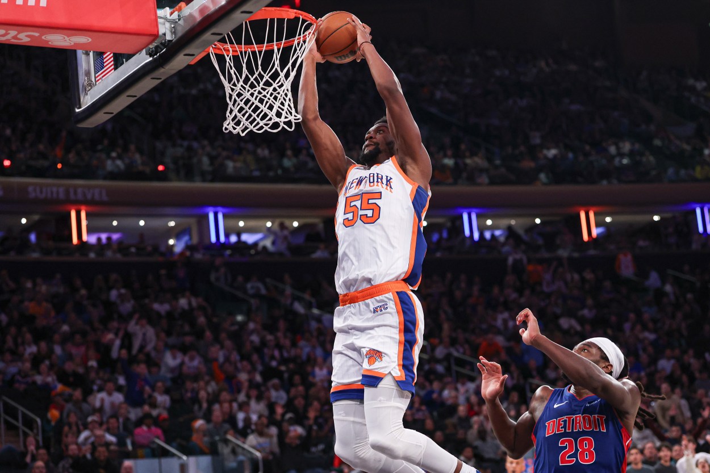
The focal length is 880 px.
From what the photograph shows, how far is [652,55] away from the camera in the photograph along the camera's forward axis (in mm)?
31766

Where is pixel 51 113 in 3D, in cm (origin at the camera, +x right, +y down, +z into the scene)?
(-718, -292, 2097)

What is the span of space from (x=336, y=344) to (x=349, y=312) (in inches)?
8.8

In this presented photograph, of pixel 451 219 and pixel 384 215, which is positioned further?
pixel 451 219

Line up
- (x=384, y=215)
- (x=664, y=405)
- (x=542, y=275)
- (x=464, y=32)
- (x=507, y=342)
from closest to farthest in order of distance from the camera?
(x=384, y=215) < (x=664, y=405) < (x=507, y=342) < (x=542, y=275) < (x=464, y=32)

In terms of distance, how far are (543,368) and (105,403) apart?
9265 mm

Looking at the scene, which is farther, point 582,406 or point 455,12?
point 455,12

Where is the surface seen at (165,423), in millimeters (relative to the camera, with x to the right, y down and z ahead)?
(-2779, 2750, 12977)

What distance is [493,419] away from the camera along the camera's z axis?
5.00 meters

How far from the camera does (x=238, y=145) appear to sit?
892 inches

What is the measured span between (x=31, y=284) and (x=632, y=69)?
22.1m

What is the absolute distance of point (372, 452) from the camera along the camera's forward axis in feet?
15.0

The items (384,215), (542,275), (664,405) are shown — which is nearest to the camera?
(384,215)

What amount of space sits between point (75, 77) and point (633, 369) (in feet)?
48.6

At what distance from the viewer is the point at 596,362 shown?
15.9ft

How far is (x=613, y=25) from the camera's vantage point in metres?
32.2

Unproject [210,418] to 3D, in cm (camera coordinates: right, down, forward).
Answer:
(-226, 285, 1382)

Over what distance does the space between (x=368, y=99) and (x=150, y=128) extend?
22.1 feet

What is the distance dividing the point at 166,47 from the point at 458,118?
2134 cm

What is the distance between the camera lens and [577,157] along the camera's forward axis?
81.5ft

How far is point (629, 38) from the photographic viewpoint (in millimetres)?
31781

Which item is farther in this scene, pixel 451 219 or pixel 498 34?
pixel 498 34

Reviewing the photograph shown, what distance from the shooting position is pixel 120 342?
53.2 feet
